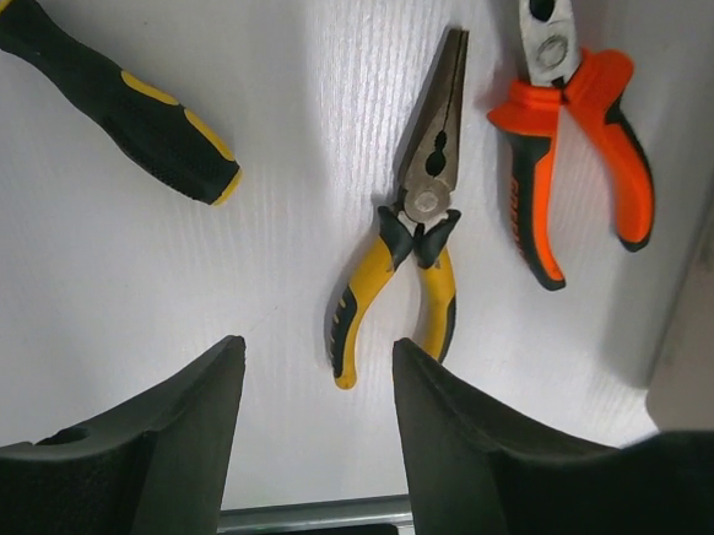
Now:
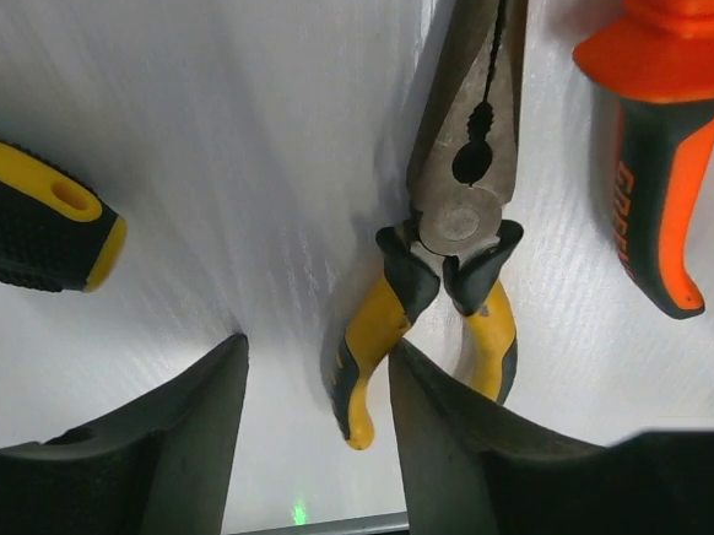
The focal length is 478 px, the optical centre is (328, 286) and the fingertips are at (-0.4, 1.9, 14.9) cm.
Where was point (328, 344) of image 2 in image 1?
[333, 288]
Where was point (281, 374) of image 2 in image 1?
[293, 303]
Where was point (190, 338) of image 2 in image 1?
[240, 264]
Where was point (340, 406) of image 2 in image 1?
[337, 342]
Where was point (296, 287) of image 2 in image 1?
[321, 239]
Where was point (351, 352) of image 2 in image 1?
[352, 292]
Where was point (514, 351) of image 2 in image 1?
[454, 304]
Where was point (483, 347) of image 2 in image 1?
[436, 297]
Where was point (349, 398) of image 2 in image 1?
[346, 333]
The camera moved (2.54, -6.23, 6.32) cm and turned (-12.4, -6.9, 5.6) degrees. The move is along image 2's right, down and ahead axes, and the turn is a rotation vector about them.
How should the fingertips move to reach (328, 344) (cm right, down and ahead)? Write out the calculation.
In image 1: (333, 288)
Lens distortion: small
Corrected for the turn = (333, 288) rotated by (12.4, 6.9, -5.6) degrees = (387, 179)
Parallax in y = 179 - 344 = -165 px
Pixels from centre = 179 - 286 = -107 px
Depth = (focal length * move down - pixels from centre * move ahead) / parallax = (478 * (-6.23) - (-107) * 6.32) / (-165) = (-2977.94 - (-676.24)) / (-165) = -2301.7 / (-165) = 13.9 cm
Right of the camera = (x - centre x) * depth / focal length = (328 - 328) * 13.9 / 478 = 0.0 cm
Down from the camera = (y - centre y) * depth / focal length = (344 - 286) * 13.9 / 478 = 1.7 cm
From the fingertips = (right, down, depth) - fingertips = (0.0, 1.7, 13.9) - (-0.4, 1.9, 14.9) = (0.4, -0.2, -1.0) cm
Between the fingers? yes
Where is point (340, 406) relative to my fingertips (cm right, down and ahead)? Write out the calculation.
In image 1: (337, 342)
Lens distortion: small
Corrected for the turn = (337, 342) rotated by (12.4, 6.9, -5.6) degrees = (395, 234)
Parallax in y = 234 - 406 = -172 px
Pixels from centre = 234 - 286 = -52 px
Depth = (focal length * move down - pixels from centre * move ahead) / parallax = (478 * (-6.23) - (-52) * 6.32) / (-172) = (-2977.94 - (-328.64)) / (-172) = -2649.3 / (-172) = 15.4 cm
Right of the camera = (x - centre x) * depth / focal length = (340 - 328) * 15.4 / 478 = 0.4 cm
Down from the camera = (y - centre y) * depth / focal length = (406 - 286) * 15.4 / 478 = 3.9 cm
From the fingertips = (right, down, depth) - fingertips = (0.4, 3.9, 15.4) - (-0.4, 1.9, 14.9) = (0.8, 2.0, 0.5) cm
Between the fingers? maybe
